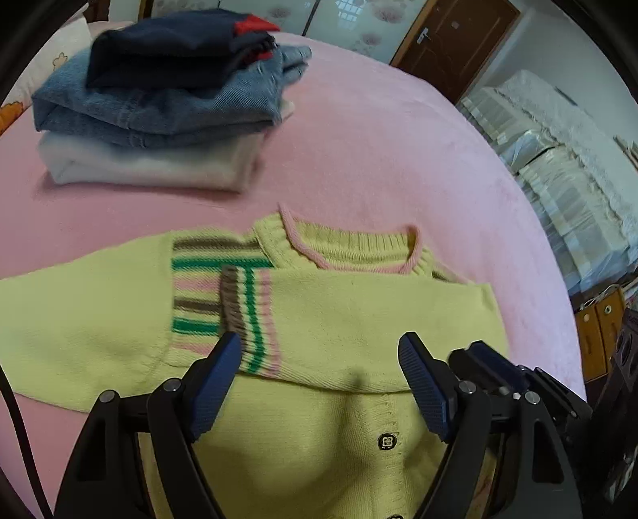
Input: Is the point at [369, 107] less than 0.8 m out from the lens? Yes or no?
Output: Yes.
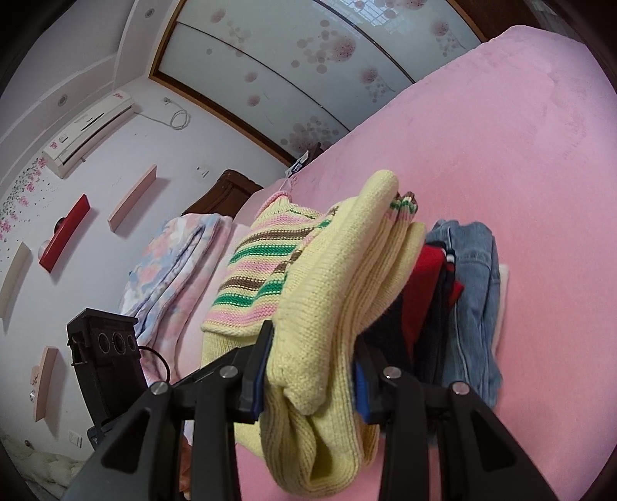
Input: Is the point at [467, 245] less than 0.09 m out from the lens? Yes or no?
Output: No.
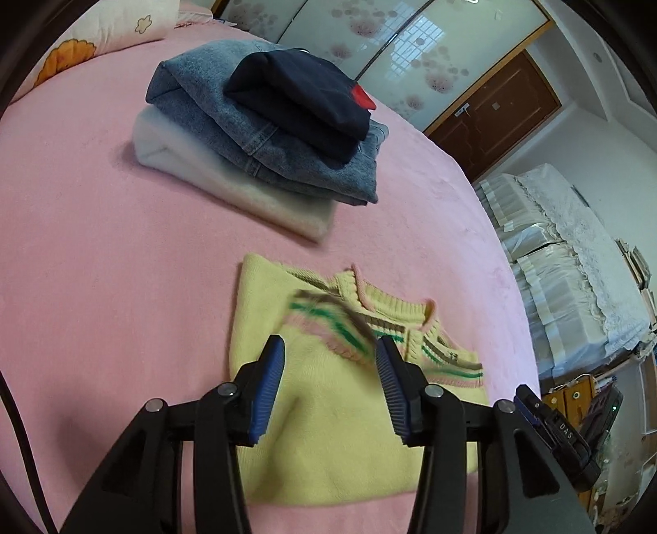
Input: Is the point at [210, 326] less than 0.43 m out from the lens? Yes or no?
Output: Yes.
